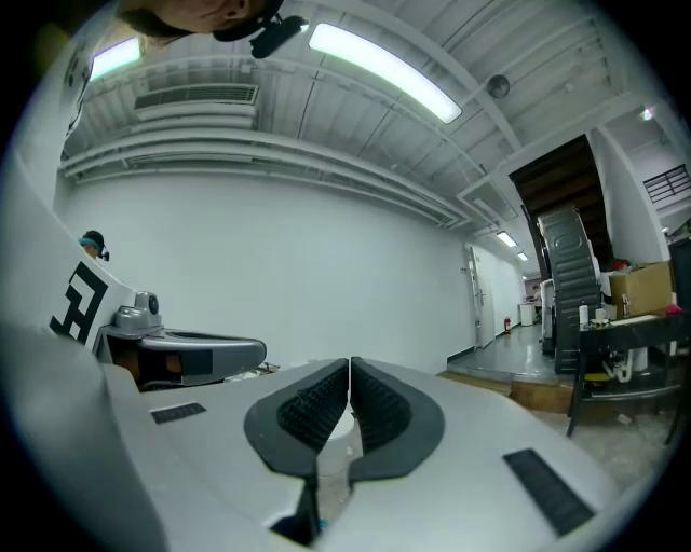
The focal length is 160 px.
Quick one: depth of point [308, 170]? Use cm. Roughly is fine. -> Estimated at 164 cm.
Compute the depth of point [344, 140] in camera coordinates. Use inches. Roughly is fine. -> Roughly 59 in.
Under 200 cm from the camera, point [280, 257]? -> Yes
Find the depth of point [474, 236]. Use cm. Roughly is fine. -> The depth is 300 cm.
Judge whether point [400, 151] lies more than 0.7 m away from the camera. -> Yes
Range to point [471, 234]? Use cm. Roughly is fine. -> Estimated at 298 cm.
